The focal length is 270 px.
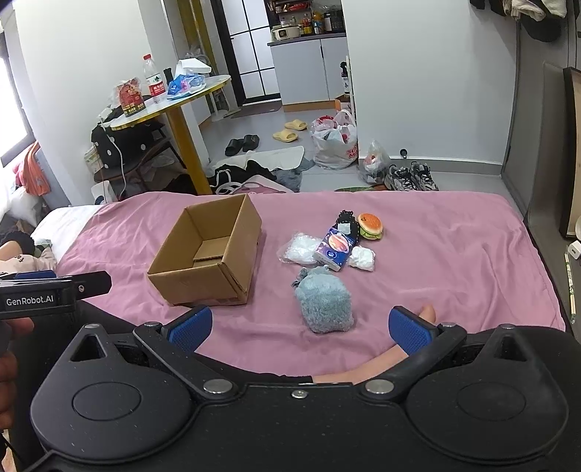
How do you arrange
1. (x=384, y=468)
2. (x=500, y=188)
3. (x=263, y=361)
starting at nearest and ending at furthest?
(x=384, y=468) < (x=263, y=361) < (x=500, y=188)

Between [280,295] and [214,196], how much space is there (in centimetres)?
40.9

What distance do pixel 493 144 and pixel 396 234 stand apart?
4.245 ft

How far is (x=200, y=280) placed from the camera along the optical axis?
1.308ft

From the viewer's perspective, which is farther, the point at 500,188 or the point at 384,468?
the point at 500,188

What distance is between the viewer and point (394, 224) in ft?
1.682

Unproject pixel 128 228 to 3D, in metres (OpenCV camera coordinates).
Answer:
(-0.483, -0.025, 0.717)

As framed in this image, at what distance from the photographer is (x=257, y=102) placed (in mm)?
3060

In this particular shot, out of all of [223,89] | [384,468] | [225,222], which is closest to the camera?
[384,468]

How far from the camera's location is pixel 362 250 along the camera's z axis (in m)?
0.454

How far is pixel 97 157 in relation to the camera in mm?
1332

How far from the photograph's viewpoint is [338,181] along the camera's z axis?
149.3cm

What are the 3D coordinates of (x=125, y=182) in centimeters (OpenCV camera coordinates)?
(-91.6, -29.9, 130.6)

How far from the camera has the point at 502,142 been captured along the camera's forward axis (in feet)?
3.789

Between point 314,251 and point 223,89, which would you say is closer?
point 314,251

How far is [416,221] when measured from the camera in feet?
1.651

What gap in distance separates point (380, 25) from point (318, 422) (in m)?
1.503

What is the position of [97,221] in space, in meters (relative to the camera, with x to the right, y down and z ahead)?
(-0.681, -0.053, 0.796)

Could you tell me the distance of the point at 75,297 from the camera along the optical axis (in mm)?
145

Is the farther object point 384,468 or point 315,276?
point 315,276

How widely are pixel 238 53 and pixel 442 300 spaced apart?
3292 mm

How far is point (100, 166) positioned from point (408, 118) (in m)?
1.825

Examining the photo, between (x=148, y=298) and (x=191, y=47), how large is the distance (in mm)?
3216
